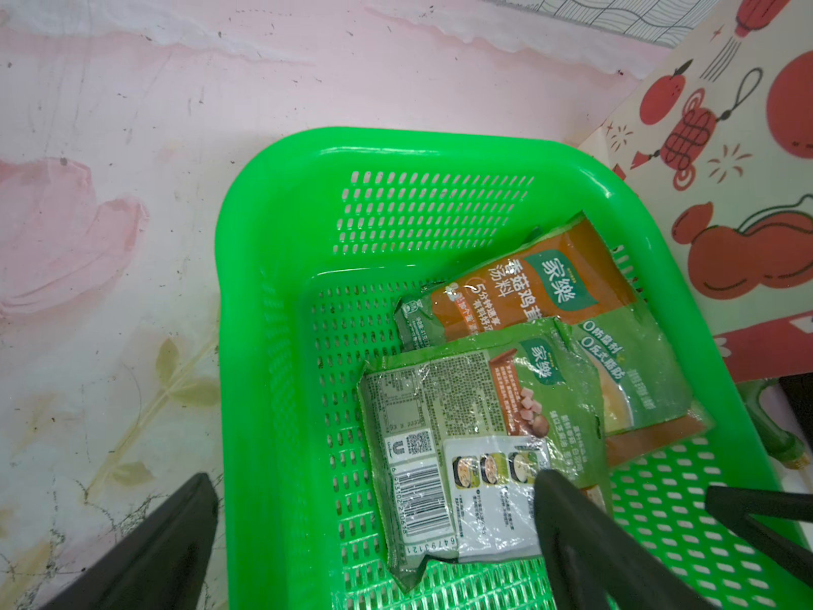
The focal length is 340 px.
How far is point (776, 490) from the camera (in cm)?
16.0
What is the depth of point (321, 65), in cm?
32.6
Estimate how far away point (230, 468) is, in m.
0.118
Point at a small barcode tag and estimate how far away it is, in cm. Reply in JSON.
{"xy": [420, 496], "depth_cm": 20.4}
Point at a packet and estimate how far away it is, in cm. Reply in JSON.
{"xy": [481, 409], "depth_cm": 21.5}
